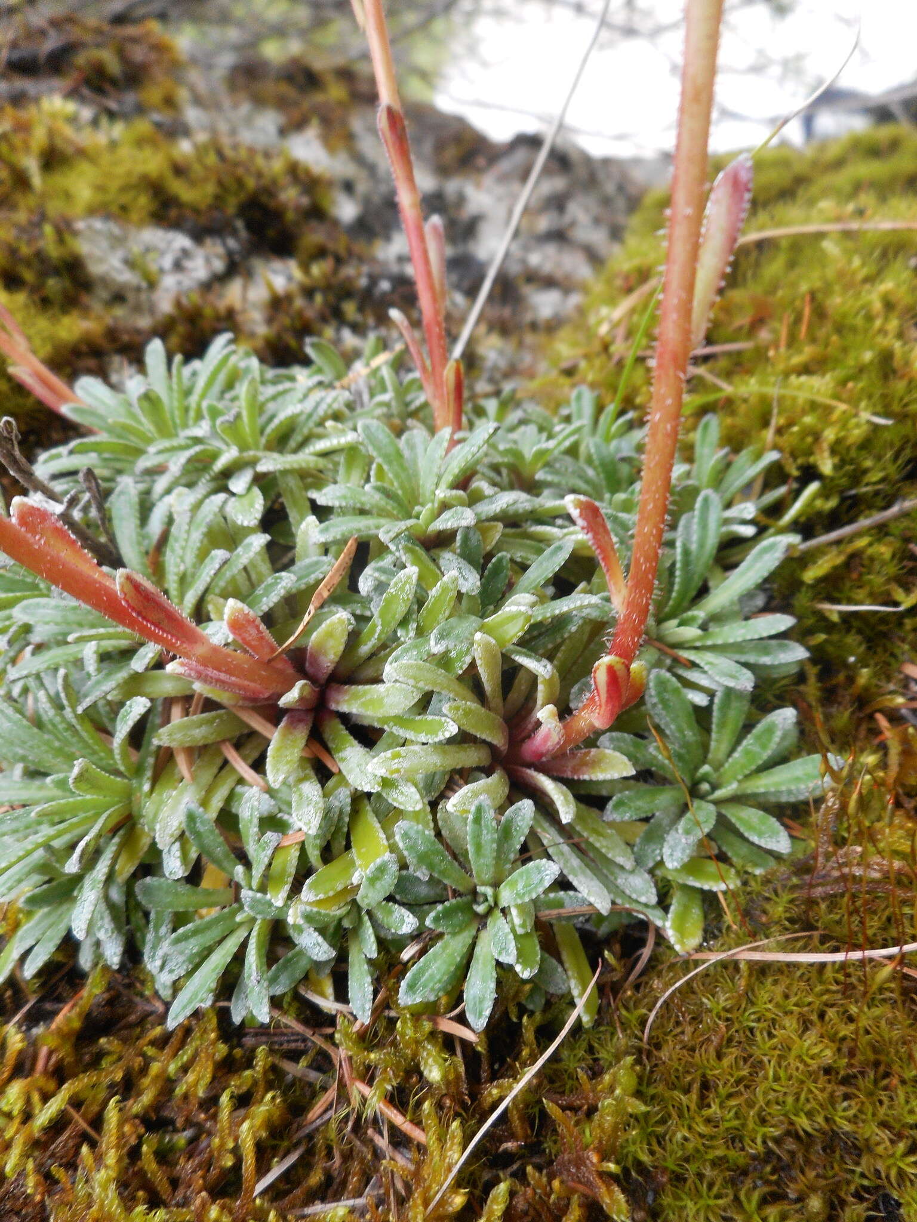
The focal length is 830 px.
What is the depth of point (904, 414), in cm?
11.8
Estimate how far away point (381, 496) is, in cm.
10.2
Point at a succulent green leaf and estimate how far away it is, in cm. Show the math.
Location: (780, 782)
Edge pixels: (710, 796), (821, 775)
Apparent size = √((821 - 710)² + (796 - 775)²) = 113 px
Actual size ≈ 1.3 cm
Depth = focal length · actual size / apparent size = 830 · 1.3 / 113 = 9.5 cm
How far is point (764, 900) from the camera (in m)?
0.094
